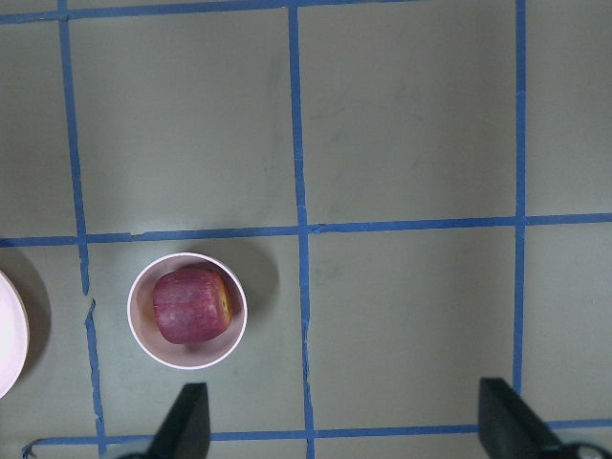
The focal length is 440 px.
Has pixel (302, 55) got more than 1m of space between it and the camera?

No

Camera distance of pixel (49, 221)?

Roughly 0.487m

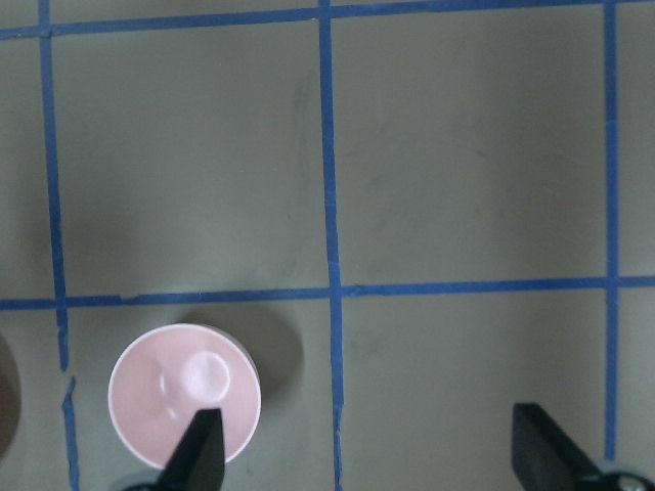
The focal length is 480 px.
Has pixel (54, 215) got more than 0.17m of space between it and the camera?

Yes

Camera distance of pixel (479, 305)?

Roughly 0.409m

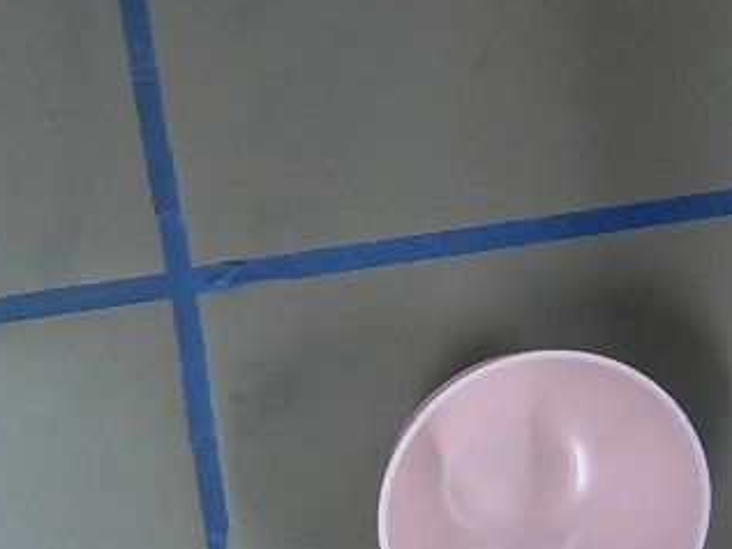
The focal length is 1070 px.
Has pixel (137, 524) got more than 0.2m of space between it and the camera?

Yes

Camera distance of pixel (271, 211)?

Roughly 0.408m

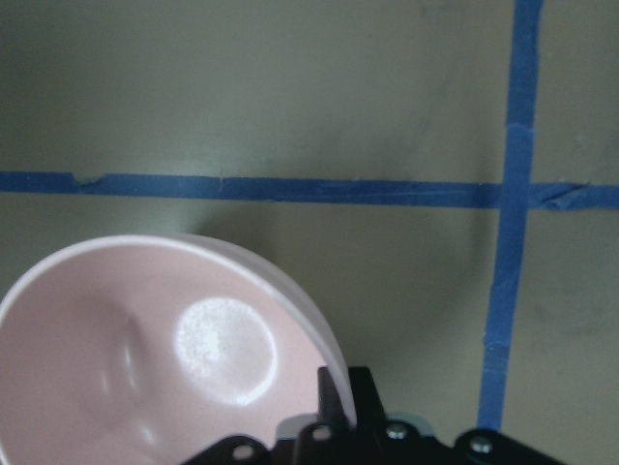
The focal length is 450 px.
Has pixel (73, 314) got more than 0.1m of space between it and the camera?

Yes

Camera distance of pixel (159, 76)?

Roughly 0.186m

